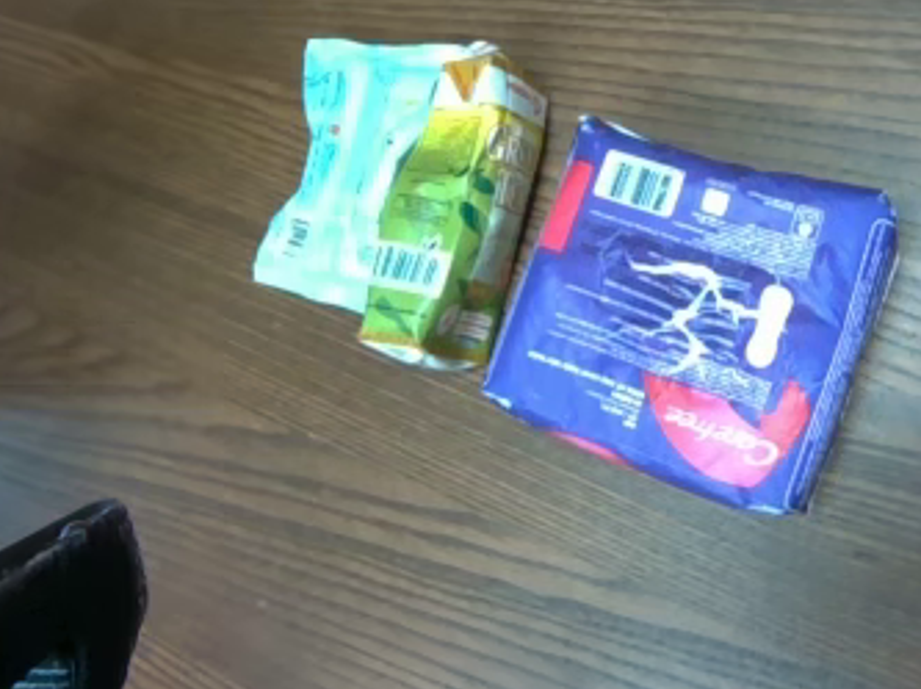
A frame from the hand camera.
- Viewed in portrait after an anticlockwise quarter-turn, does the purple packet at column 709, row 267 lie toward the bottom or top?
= top
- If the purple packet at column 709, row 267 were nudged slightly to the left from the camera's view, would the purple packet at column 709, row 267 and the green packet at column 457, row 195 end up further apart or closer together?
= closer together
